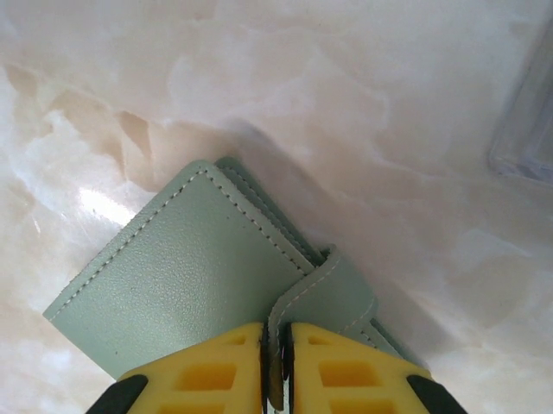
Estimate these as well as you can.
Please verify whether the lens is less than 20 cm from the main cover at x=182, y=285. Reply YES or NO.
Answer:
YES
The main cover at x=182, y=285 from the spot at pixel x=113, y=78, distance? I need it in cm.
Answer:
6.3 cm or so.
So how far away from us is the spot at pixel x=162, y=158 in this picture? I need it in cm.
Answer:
About 10.4 cm from the camera.
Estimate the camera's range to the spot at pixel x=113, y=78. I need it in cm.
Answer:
Roughly 9.8 cm from the viewpoint.
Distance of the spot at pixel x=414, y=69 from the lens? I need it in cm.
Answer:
I'd estimate 9.1 cm.
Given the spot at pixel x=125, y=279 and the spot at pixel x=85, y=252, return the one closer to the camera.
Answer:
That's the spot at pixel x=125, y=279.
